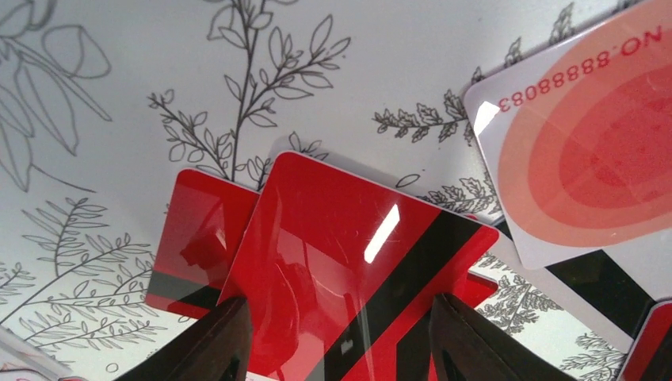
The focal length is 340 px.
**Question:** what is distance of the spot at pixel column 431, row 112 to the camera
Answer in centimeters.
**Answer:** Close to 6.2 cm.

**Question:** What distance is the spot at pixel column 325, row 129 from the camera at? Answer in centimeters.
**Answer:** Maybe 6.4 cm.

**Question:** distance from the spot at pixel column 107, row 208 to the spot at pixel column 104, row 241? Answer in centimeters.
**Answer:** I'd say 1.2 cm.

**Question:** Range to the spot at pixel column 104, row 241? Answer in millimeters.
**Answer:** The camera is 82 mm from the spot at pixel column 104, row 241.

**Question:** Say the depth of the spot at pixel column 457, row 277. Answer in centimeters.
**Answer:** I'd estimate 8.7 cm.

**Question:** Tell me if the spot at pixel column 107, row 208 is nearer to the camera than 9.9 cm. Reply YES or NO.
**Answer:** YES

